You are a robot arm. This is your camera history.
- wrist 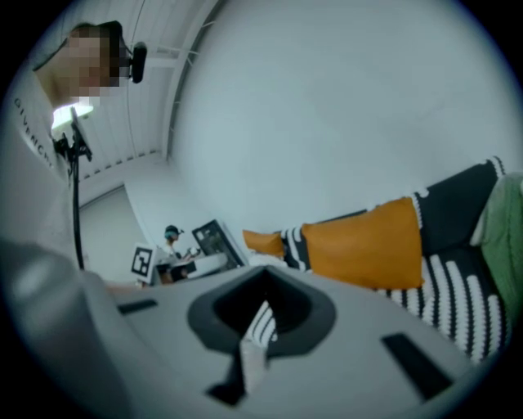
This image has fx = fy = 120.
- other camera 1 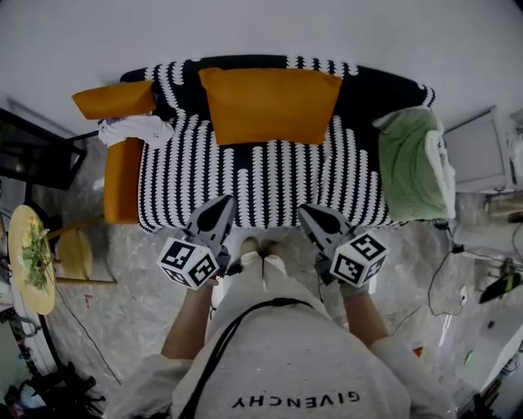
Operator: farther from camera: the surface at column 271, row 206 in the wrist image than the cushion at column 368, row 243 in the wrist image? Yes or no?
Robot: Yes
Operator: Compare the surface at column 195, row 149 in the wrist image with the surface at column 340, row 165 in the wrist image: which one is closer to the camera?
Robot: surface at column 340, row 165 in the wrist image
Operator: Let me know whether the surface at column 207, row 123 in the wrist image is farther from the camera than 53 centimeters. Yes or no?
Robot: Yes
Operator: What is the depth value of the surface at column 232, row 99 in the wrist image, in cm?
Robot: 75.7
